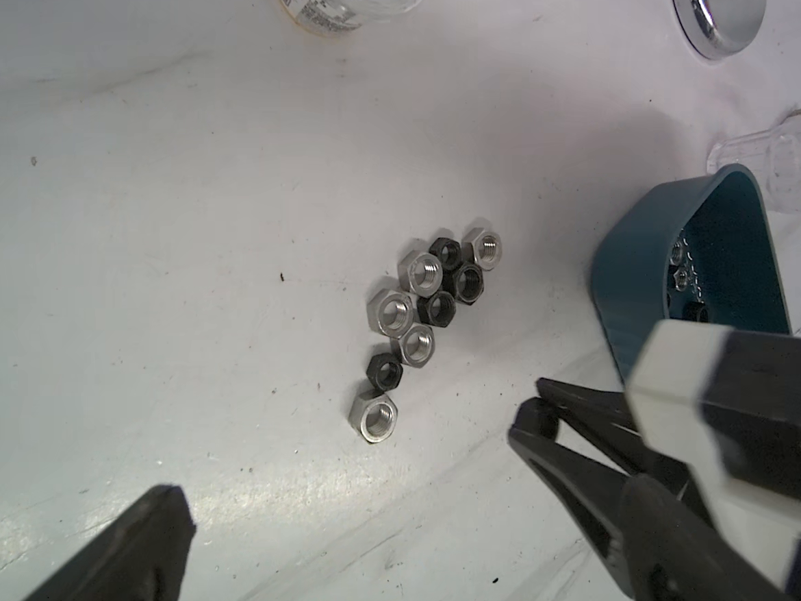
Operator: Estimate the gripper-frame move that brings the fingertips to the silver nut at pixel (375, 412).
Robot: 0.8 cm to the left, 11.3 cm down and 13.1 cm forward.
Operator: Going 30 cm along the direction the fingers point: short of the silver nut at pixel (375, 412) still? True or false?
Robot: False.
